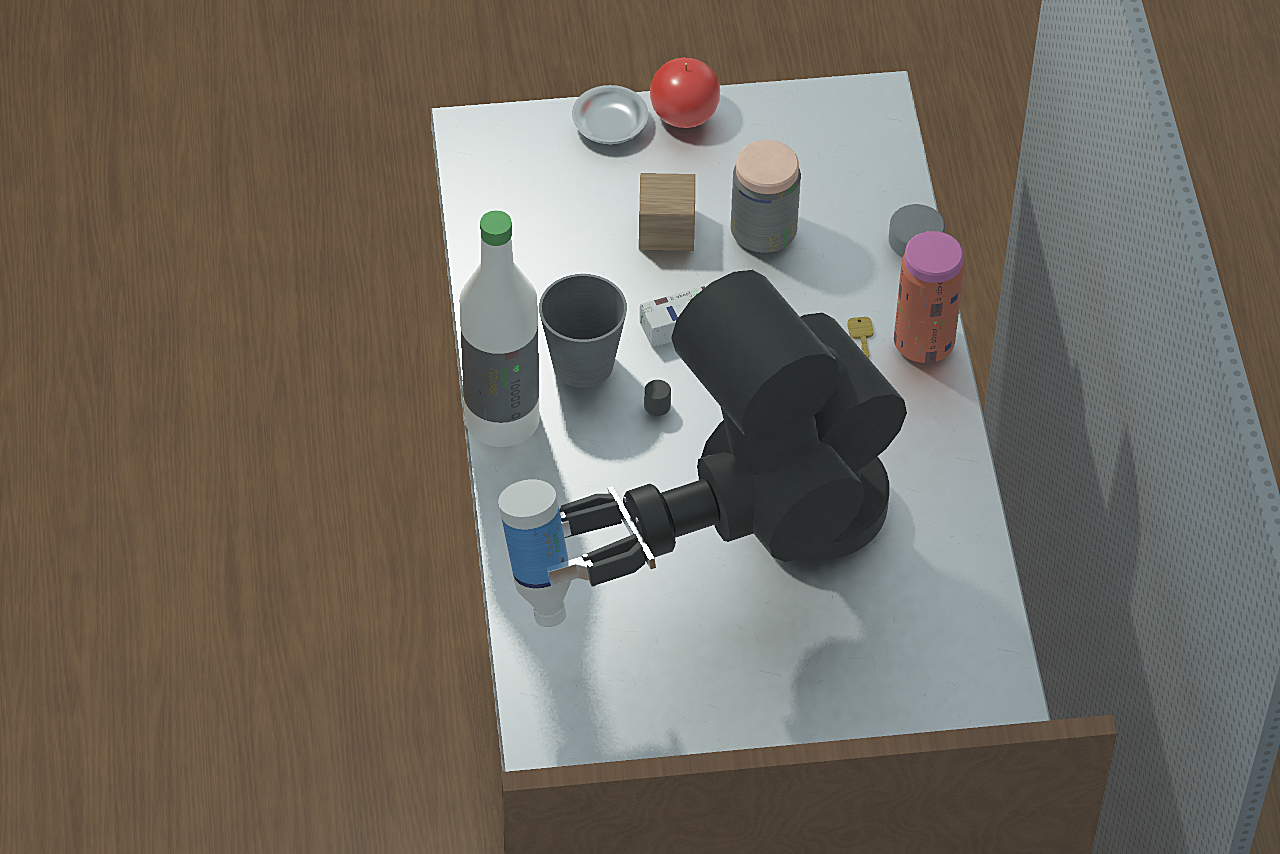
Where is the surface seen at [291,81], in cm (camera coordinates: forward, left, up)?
(516.2, 49.9, 49.5)

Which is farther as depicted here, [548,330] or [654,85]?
[654,85]

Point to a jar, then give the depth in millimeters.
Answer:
(765, 196), 3701 millimeters

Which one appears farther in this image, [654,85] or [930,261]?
[654,85]

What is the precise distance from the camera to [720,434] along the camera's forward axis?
3.38 m

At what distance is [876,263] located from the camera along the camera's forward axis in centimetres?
376.7

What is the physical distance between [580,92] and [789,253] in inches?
56.44

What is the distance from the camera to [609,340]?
3597 millimetres

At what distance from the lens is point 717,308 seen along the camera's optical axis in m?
3.29

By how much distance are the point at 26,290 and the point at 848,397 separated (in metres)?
1.87

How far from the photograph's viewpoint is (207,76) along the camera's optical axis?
5.17 meters

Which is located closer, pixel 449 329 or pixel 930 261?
pixel 930 261

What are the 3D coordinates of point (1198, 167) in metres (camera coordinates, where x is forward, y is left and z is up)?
(5.081, -0.788, 0.366)

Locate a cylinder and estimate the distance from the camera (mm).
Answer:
(657, 397), 3621 mm

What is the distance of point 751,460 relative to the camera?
10.960 feet

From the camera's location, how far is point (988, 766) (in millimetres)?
3191

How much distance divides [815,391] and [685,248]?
506mm

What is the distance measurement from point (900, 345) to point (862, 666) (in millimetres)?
386

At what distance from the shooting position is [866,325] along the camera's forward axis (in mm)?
3711
